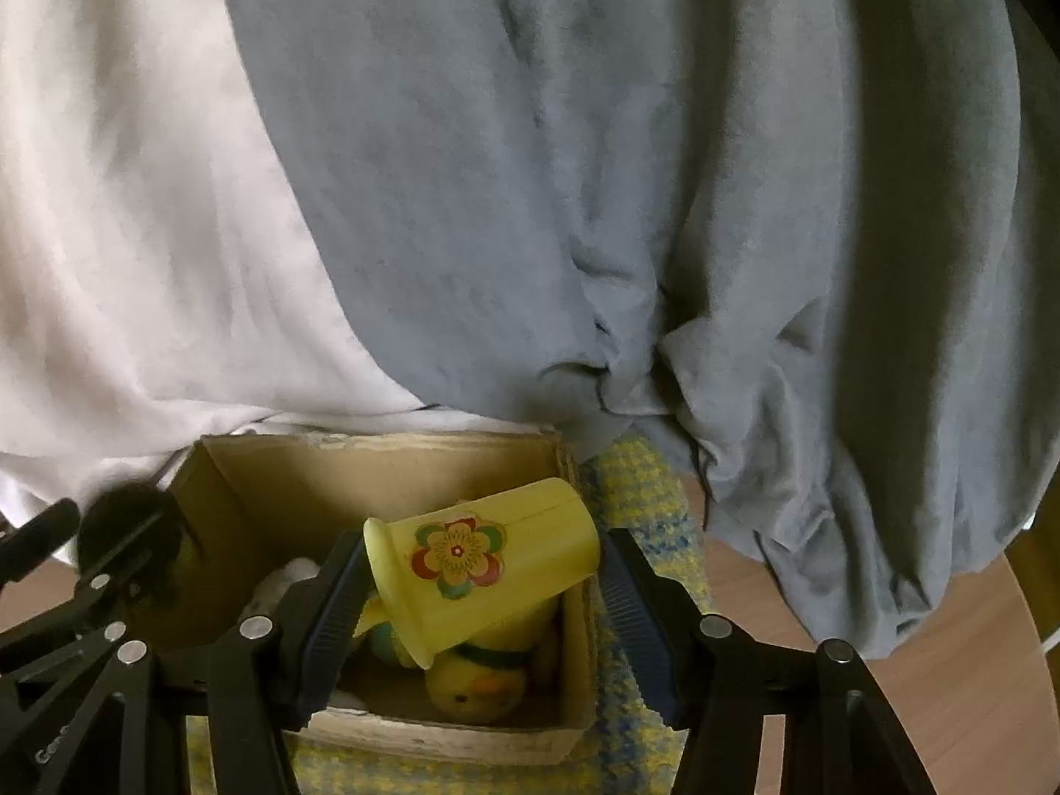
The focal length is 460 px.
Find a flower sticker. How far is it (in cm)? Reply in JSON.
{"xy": [458, 553], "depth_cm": 10.4}
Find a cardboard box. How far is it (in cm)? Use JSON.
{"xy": [262, 500], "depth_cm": 28.6}
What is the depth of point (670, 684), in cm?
6.3
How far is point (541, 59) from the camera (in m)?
0.168
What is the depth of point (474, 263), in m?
0.239
